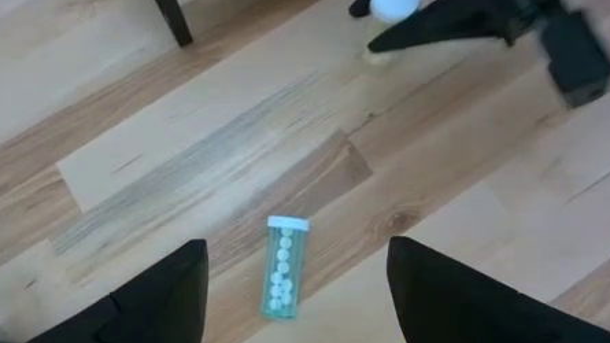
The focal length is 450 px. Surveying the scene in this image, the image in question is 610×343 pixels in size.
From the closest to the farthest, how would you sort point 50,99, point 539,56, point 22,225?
point 22,225
point 50,99
point 539,56

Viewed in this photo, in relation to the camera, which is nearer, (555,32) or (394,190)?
(555,32)

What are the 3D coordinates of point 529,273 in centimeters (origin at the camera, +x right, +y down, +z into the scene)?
(14.7, 6.8, 30.7)

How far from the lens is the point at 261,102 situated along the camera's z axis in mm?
323

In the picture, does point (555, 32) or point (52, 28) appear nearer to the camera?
point (555, 32)

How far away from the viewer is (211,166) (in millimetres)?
309

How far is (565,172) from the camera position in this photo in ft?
1.069

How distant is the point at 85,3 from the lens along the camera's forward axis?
0.332 m

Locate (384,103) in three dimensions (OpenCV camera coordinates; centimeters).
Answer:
(5.6, -4.9, 32.9)

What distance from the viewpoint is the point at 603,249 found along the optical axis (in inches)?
12.40

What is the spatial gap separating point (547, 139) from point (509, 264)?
94 mm

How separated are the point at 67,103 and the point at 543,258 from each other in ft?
1.150

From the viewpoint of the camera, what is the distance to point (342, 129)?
0.322 m

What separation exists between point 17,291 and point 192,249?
0.849 ft

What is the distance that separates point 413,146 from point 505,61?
0.316 feet

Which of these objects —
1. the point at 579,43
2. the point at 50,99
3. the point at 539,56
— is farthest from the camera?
the point at 539,56

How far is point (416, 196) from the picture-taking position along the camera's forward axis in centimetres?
31.4

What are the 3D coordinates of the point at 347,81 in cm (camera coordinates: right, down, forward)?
(3.0, -6.5, 33.1)

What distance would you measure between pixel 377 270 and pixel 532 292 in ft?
0.332

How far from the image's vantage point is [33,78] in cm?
31.5

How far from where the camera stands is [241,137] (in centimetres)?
31.6

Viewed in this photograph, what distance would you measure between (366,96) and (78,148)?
0.212 m
